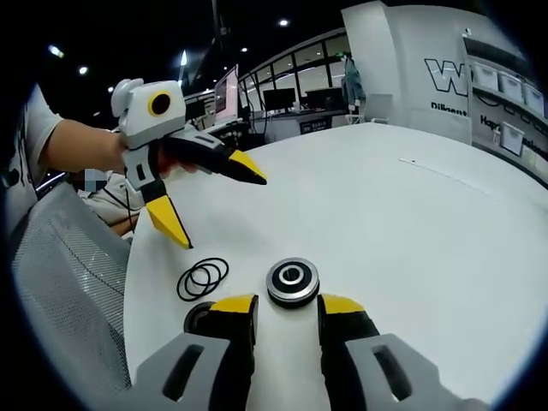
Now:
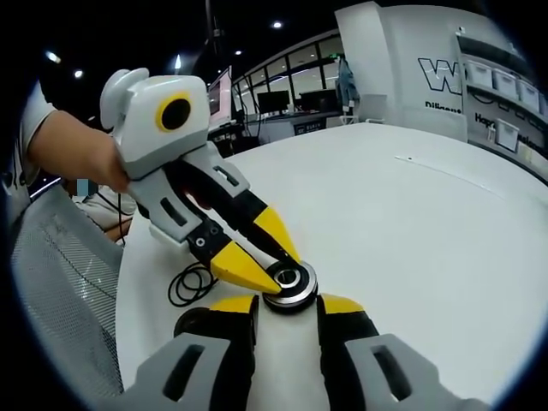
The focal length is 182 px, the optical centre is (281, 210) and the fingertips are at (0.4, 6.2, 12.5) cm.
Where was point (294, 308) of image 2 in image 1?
[297, 303]
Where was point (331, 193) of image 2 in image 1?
[335, 194]
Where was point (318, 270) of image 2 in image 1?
[321, 269]
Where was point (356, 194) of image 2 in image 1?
[359, 196]
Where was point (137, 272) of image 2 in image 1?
[146, 267]
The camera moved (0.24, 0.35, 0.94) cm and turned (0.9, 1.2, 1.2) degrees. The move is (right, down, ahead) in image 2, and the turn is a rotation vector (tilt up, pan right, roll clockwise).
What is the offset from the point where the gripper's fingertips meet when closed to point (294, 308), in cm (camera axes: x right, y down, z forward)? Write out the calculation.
In image 1: (297, 303)
Lens distortion: too large to triangulate
Depth by eye ≈ 11.4 cm
Right of the camera ≈ 0.9 cm
Down from the camera ≈ 6.9 cm
Offset = (right, down, depth) − fingertips = (0.9, 6.9, 11.4) − (0.4, 6.2, 12.5) = (0.5, 0.7, -1.1) cm
Between the fingers? yes
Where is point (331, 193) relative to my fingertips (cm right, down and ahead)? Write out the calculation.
In image 1: (335, 194)
Lens distortion: small
Corrected for the turn = (335, 194) rotated by (-0.9, -1.2, -1.2) degrees = (330, 196)
Shift in y = 196 − 193 = 3 px, too small to triangulate
Depth by eye ≈ 25.5 cm
Right of the camera ≈ 7.2 cm
Down from the camera ≈ -2.4 cm
Offset = (right, down, depth) − fingertips = (7.2, -2.4, 25.5) − (0.4, 6.2, 12.5) = (6.8, -8.6, 13.0) cm
Between the fingers? no
